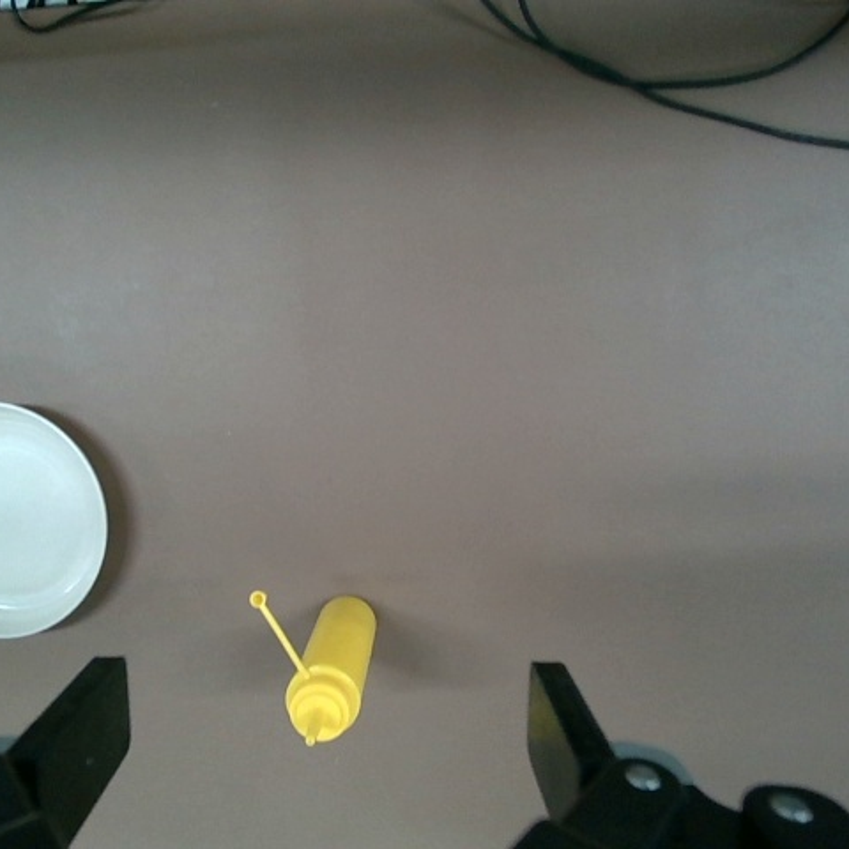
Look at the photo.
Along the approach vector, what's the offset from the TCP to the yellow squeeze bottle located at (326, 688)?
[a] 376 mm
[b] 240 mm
[b] 240 mm
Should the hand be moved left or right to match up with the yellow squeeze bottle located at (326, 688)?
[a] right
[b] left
[b] left
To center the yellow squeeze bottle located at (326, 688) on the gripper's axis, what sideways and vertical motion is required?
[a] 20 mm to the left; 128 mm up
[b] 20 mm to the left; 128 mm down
[b] 20 mm to the left; 128 mm down
